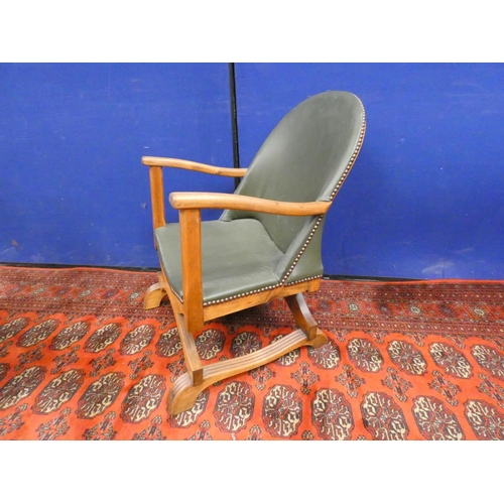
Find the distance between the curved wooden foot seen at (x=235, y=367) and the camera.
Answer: 1.22 m
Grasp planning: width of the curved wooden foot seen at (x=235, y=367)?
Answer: 0.06 m
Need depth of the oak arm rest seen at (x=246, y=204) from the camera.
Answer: 0.93 m
